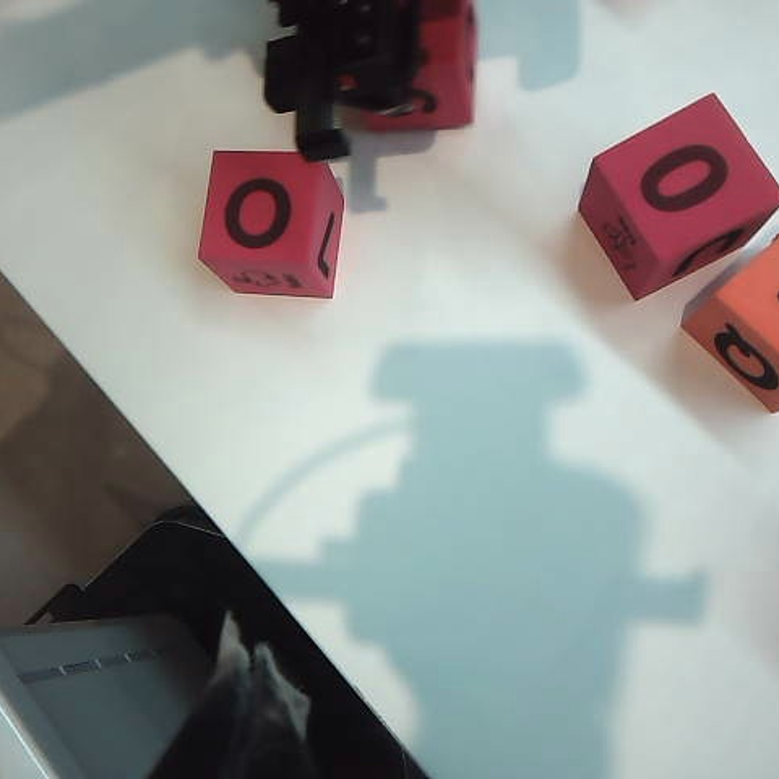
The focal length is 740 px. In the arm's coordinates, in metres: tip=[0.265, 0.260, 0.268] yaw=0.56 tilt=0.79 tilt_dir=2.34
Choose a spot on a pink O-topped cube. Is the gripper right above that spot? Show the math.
Pink O-topped cube: pixel (270, 236)
Going straight down, the gripper lands at: (416, 586)
Offset right in the picture ≈ -0.055 m
Offset up in the picture ≈ 0.146 m
Picture right, in the arm's axes = (cos(yaw), sin(yaw)) = (cos(0.56), sin(0.56)) = (0.847, 0.531)
Picture up, in the arm's axes = (-sin(yaw), cos(yaw)) = (-0.531, 0.847)
Move = offset right * picture right + offset up * picture up = -0.055 * (0.847, 0.531) + 0.146 * (-0.531, 0.847) = (-0.124, 0.094) m
New position = tip + move = (0.265, 0.260) + (-0.124, 0.094) = (0.141, 0.354) m
Length of the move = sqrt((-0.124)^2 + 0.094^2) = 0.156 m
Lined up (within 0.02 m)? 0.156 >= 0.02, so no
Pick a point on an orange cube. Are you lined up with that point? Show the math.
Orange cube: pixel (760, 323)
Going straight down, the gripper lands at: (416, 586)
Offset right in the picture ≈ 0.129 m
Offset up in the picture ≈ 0.098 m
Picture right, in the arm's axes = (cos(yaw), sin(yaw)) = (cos(0.56), sin(0.56)) = (0.847, 0.531)
Picture up, in the arm's axes = (-sin(yaw), cos(yaw)) = (-0.531, 0.847)
Move = offset right * picture right + offset up * picture up = 0.129 * (0.847, 0.531) + 0.098 * (-0.531, 0.847) = (0.057, 0.152) m
New position = tip + move = (0.265, 0.260) + (0.057, 0.152) = (0.322, 0.412) m
Length of the move = sqrt(0.057^2 + 0.152^2) = 0.162 m
Lined up (within 0.02 m)? 0.162 >= 0.02, so no
